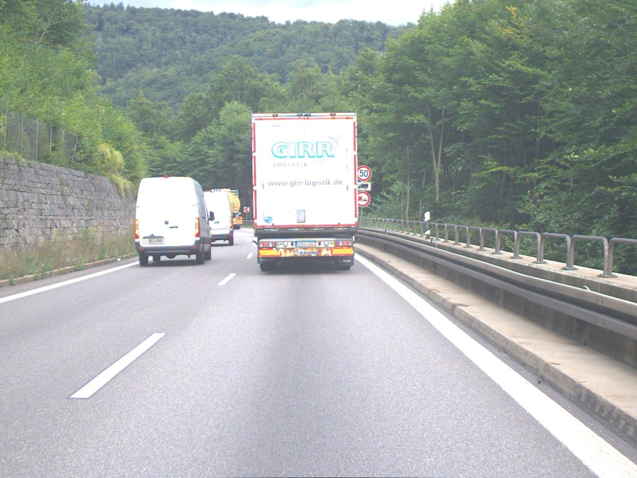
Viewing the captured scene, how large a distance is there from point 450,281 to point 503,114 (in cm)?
3463

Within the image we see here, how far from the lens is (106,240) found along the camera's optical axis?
45655mm

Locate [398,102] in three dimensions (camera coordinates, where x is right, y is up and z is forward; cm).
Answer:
(384, 646, 6515)

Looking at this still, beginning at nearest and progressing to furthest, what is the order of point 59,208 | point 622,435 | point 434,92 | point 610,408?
1. point 622,435
2. point 610,408
3. point 59,208
4. point 434,92

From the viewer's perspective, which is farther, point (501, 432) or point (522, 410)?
point (522, 410)

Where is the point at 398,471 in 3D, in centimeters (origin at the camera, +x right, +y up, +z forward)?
(47, -137, 809)

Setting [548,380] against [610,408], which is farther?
[548,380]

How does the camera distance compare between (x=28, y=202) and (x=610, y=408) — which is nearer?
(x=610, y=408)

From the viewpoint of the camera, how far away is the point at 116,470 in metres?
8.12

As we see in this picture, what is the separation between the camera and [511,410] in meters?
10.5

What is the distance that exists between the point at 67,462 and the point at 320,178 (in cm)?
2434

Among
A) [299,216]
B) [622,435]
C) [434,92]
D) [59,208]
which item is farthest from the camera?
[434,92]

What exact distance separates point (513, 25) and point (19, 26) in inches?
732

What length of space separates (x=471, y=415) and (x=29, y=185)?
28854 millimetres

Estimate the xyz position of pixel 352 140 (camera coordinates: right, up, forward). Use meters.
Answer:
(0.80, 2.32, 32.30)

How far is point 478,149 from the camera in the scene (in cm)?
6279

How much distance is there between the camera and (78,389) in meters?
11.7

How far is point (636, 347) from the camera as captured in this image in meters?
12.2

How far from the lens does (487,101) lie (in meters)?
56.9

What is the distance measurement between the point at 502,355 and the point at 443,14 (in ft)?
168

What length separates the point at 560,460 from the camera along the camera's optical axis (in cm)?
847

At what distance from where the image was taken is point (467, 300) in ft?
70.4

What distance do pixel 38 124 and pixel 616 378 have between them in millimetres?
33907
